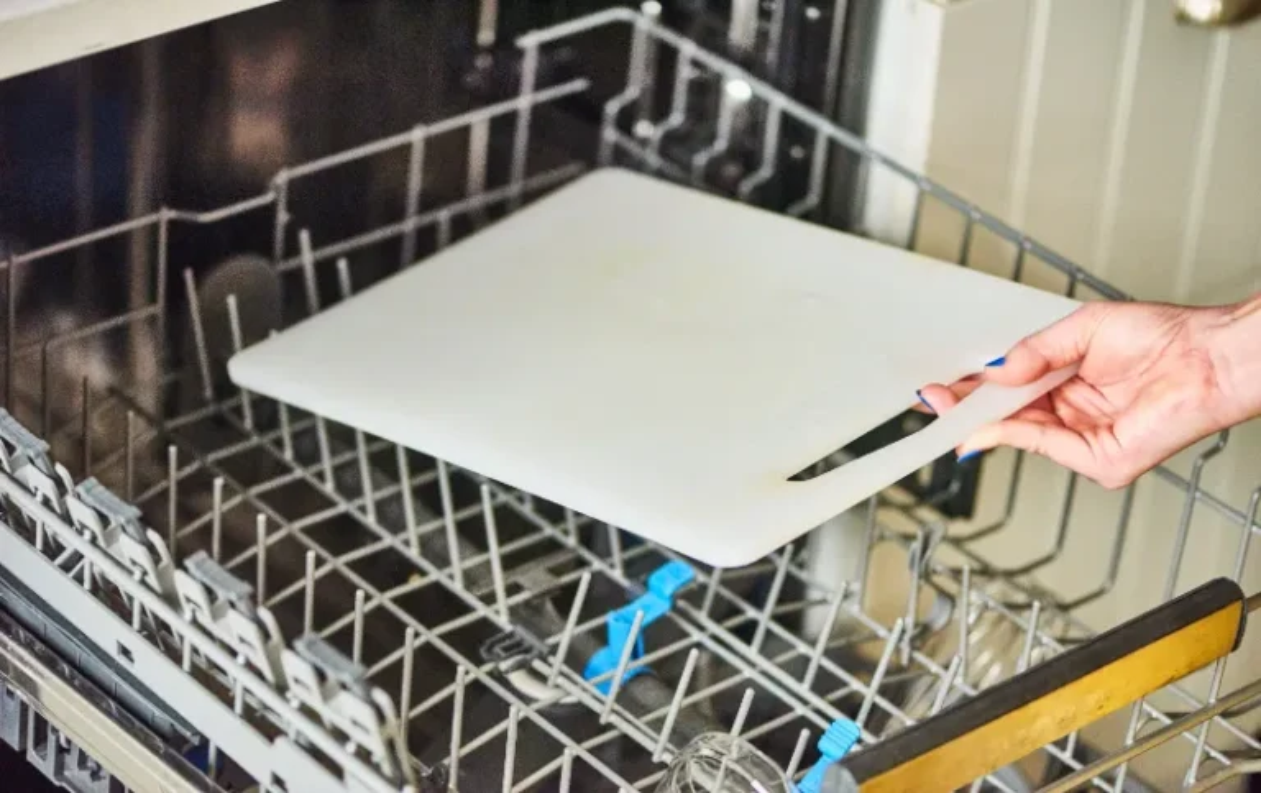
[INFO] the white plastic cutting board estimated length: 38.5 cm
